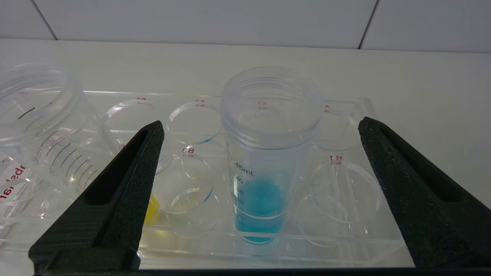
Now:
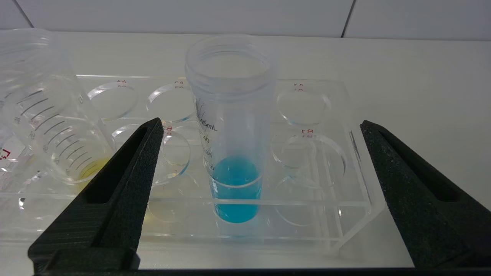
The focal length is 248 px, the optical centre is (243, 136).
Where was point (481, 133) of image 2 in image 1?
out of view
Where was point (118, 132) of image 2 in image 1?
hidden
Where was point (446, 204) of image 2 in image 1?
on the gripper
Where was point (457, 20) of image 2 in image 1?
out of view
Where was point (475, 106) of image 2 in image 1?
out of view
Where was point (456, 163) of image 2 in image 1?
out of view
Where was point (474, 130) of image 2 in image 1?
out of view
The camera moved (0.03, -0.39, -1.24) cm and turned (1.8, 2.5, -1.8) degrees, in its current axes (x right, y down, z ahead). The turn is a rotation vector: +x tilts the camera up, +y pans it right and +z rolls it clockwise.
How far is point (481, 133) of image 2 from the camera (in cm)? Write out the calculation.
Match in image 1: out of view, so can't triangulate
Estimated depth: about 22.6 cm
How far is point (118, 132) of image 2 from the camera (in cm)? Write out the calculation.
Match in image 1: hidden, so can't triangulate
Estimated depth: about 21.8 cm
